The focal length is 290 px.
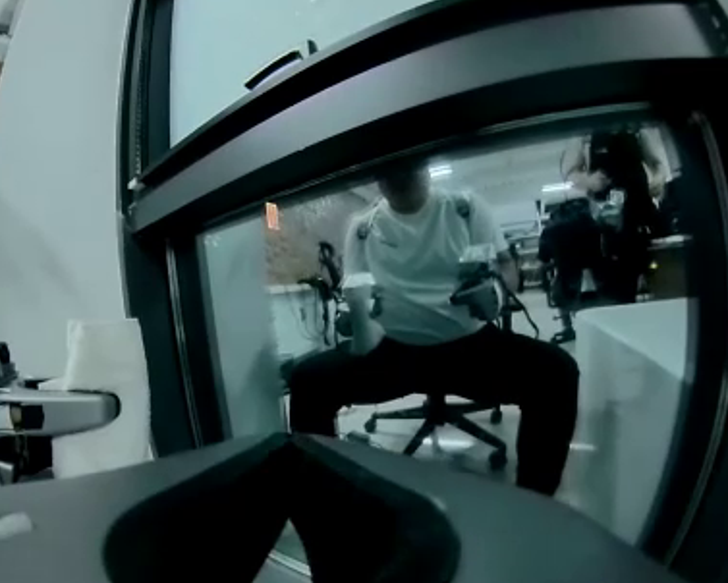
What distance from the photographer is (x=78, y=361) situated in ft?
0.528

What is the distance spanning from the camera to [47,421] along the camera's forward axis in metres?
0.127

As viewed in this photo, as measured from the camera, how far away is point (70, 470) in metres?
0.139

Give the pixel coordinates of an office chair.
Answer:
(439, 414)

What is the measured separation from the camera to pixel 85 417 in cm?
15.2

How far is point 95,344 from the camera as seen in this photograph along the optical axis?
0.173m

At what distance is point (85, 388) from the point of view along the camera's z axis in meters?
0.165
